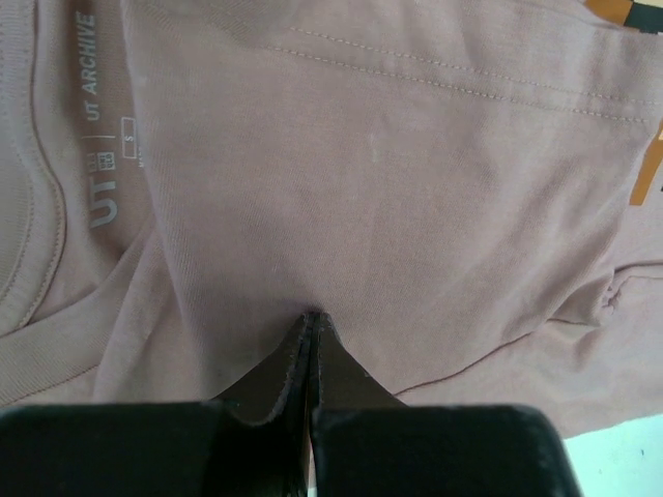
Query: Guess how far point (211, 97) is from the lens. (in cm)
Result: 11.5
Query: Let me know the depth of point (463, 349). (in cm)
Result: 17.2
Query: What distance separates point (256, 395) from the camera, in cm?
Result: 7.8
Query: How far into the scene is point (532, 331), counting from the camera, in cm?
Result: 17.9
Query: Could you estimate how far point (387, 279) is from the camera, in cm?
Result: 14.7
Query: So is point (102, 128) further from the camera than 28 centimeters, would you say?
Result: no
